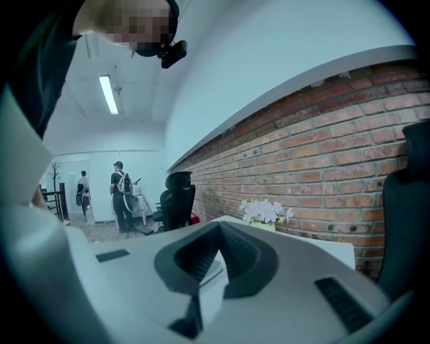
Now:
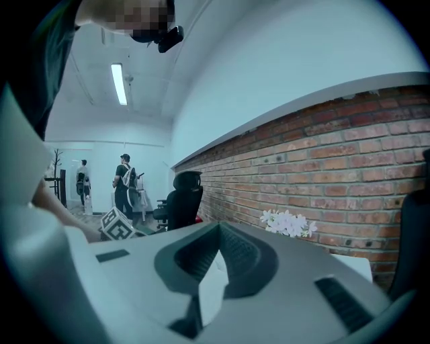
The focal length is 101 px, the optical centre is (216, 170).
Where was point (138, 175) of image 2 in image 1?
[133, 180]
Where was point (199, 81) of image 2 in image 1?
[185, 85]
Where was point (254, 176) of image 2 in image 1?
[236, 170]
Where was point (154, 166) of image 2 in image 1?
[150, 171]
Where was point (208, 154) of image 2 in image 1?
[197, 154]
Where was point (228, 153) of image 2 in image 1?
[214, 152]
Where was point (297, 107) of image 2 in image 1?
[265, 103]
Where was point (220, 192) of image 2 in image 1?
[210, 189]
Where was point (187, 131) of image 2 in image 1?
[177, 134]
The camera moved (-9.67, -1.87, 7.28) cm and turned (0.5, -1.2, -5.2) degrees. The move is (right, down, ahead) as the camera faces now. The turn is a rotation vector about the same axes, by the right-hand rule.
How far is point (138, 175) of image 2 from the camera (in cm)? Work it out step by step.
Match in image 1: (133, 180)
Lens distortion: too large to triangulate
Estimated depth ≈ 254.7 cm
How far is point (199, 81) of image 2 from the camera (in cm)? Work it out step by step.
Match in image 1: (185, 85)
Lens distortion: too large to triangulate
Estimated depth ≈ 131.2 cm
